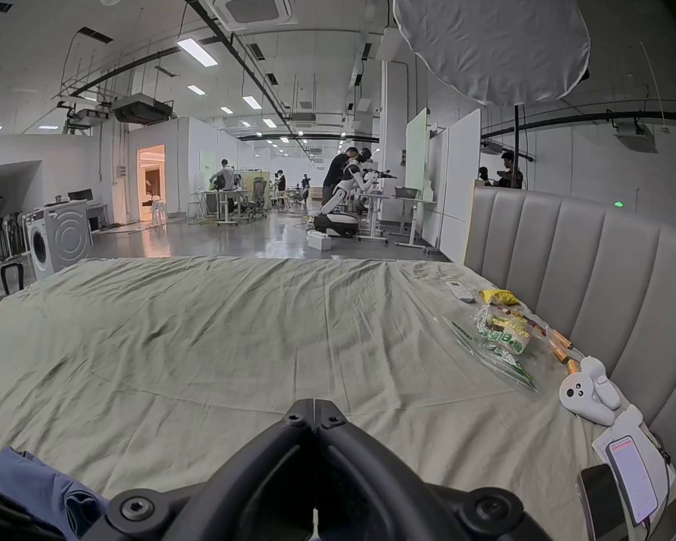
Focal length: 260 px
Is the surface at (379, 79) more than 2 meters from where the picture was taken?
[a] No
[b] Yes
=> [b] Yes
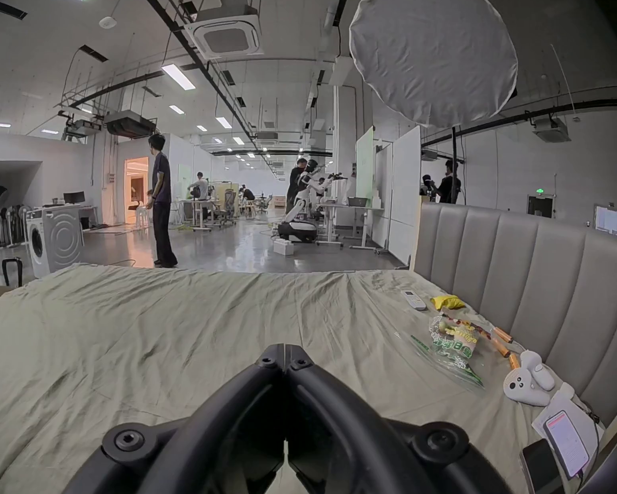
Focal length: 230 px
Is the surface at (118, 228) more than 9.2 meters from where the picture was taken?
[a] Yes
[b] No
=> [b] No
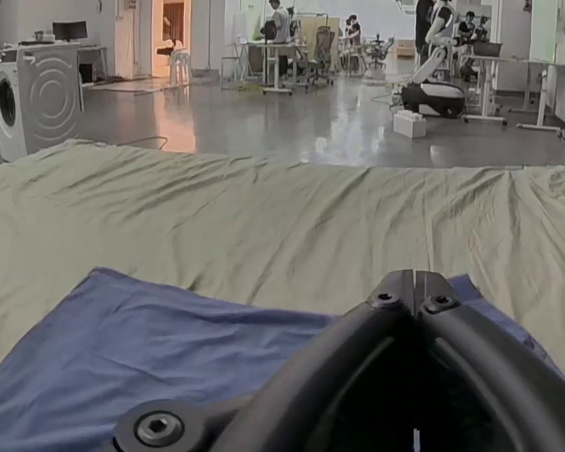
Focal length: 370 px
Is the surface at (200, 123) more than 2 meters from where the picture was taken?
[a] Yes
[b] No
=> [a] Yes
